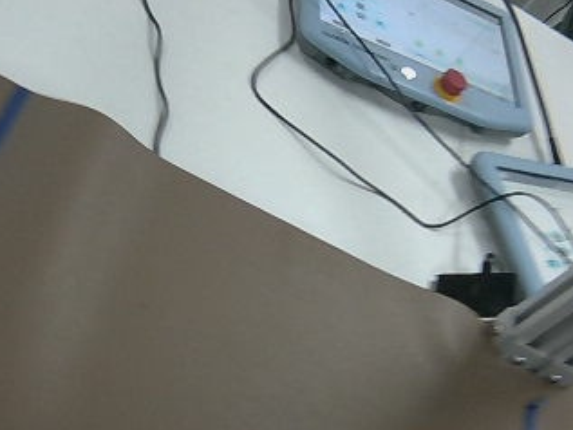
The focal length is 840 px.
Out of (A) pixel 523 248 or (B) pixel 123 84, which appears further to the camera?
(A) pixel 523 248

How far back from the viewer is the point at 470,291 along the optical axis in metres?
0.755

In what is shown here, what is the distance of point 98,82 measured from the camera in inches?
28.72

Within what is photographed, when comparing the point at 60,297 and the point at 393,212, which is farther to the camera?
the point at 393,212

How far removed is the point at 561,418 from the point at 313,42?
452 millimetres

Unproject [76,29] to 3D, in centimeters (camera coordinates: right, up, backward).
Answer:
(-18.7, 16.5, -75.4)

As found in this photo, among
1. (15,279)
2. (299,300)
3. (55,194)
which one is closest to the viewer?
(15,279)

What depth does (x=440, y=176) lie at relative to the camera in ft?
2.906

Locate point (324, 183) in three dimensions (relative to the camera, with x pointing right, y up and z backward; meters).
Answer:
(0.035, 0.029, -0.793)

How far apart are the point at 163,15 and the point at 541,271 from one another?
44.3 cm

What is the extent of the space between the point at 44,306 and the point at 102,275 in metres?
0.042

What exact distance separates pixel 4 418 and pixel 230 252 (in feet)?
0.613

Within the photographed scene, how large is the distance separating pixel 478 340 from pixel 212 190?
0.219m

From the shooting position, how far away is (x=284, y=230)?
582mm

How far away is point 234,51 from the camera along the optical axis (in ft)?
2.770

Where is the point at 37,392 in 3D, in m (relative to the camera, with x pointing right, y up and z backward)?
(-0.130, -0.093, -0.429)

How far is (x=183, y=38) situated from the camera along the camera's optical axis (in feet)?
2.685

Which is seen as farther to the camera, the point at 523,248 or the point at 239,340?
the point at 523,248

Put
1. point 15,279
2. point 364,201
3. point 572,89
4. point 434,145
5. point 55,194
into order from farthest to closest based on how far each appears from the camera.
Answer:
1. point 572,89
2. point 434,145
3. point 364,201
4. point 55,194
5. point 15,279

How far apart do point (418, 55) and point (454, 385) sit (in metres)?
0.476

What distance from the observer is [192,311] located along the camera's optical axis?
50.5cm

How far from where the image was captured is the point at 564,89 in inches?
44.35

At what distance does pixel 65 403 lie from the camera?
434mm
